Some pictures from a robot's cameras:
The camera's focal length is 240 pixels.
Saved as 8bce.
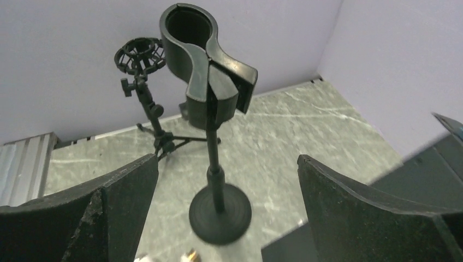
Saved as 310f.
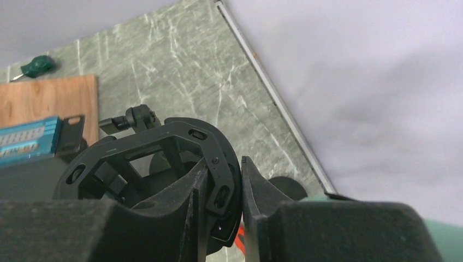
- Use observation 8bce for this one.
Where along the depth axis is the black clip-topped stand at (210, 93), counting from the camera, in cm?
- around 16.3cm
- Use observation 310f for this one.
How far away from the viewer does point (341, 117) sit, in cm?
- around 40.0cm
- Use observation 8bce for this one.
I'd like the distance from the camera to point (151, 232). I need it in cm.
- around 40.1cm
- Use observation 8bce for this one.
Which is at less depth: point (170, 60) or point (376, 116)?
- point (170, 60)
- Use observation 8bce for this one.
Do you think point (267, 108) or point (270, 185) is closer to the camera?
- point (270, 185)
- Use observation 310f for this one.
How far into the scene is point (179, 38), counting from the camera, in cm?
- around 55.5cm
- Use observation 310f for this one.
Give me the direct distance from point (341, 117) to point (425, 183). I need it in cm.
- around 14.8cm
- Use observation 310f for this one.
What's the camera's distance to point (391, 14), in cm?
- around 24.3cm
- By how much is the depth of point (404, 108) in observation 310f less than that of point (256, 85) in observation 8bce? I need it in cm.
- 37.8cm
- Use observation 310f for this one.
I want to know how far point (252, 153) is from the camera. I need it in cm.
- around 50.6cm
